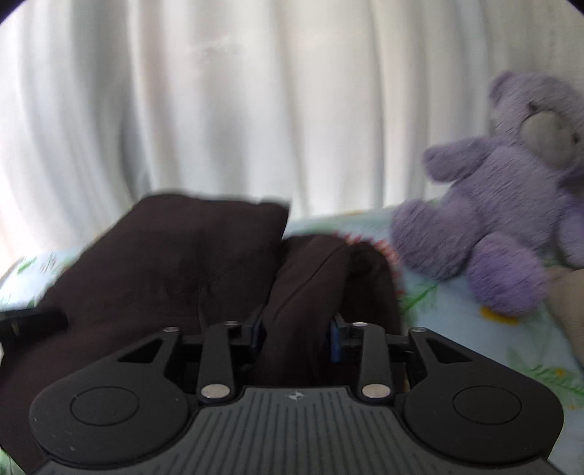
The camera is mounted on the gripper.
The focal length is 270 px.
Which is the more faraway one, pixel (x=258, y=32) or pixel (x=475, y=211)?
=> pixel (x=258, y=32)
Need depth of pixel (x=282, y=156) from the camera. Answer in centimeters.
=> 50.0 cm
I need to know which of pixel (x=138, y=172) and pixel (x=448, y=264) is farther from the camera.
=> pixel (x=138, y=172)
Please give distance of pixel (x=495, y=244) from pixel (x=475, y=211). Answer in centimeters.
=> 8.8 cm
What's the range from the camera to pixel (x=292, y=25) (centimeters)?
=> 37.0 cm
